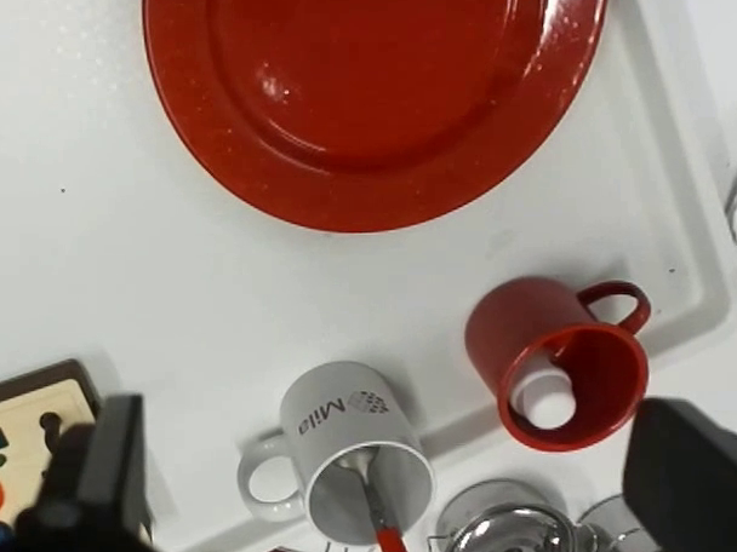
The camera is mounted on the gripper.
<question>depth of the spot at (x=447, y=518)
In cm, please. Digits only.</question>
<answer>67.4</answer>
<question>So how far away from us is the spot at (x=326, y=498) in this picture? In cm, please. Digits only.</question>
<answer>57.7</answer>
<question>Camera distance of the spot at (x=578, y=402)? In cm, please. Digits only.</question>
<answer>61.1</answer>
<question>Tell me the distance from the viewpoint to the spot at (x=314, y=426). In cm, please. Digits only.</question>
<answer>55.9</answer>
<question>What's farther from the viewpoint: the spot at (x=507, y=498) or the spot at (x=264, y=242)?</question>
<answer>spot at (x=507, y=498)</answer>
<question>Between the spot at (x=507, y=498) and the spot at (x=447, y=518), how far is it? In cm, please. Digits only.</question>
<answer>4.6</answer>
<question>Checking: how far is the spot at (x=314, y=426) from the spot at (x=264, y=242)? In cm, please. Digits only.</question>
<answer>12.2</answer>
